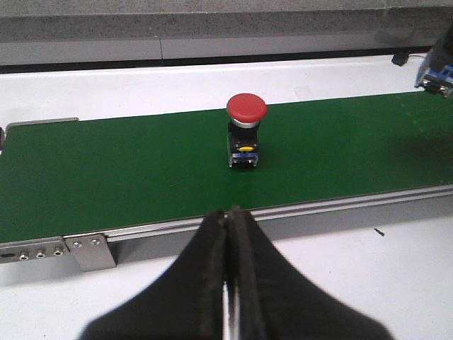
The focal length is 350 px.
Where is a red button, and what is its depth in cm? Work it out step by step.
Location: (245, 108)
Edges: (226, 108), (267, 108)
Apparent size = 267 - 226 = 41 px
True size ≈ 3.7 cm
Distance from the camera = focal length · true size / apparent size = 350 · 3.7 / 41 = 31.6 cm
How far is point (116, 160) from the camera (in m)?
0.366
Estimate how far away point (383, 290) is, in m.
0.356
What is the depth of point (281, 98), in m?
0.552
